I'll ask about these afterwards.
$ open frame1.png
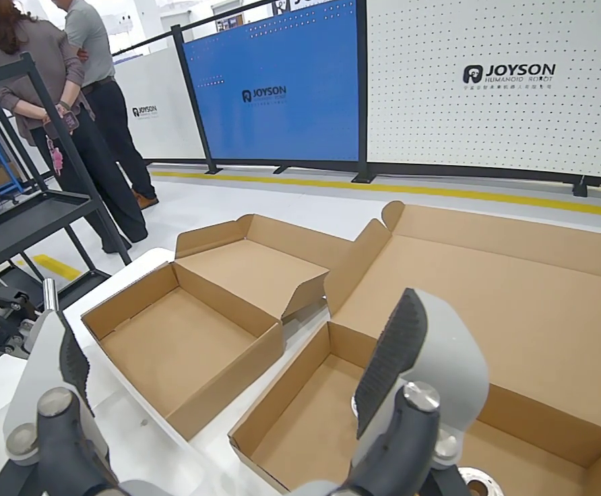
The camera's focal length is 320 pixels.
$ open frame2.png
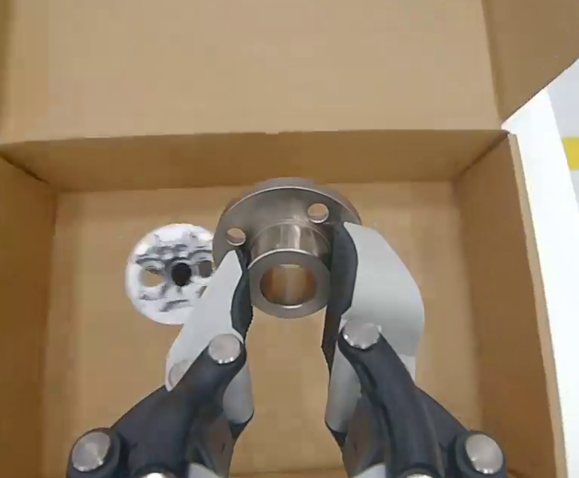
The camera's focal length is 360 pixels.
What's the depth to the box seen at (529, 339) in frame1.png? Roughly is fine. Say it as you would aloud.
thirty-nine centimetres
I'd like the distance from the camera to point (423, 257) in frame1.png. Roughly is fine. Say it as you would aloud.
fifty-three centimetres
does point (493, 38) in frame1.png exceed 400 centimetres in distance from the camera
no
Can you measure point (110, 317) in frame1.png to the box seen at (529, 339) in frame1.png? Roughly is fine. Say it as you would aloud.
sixty-three centimetres
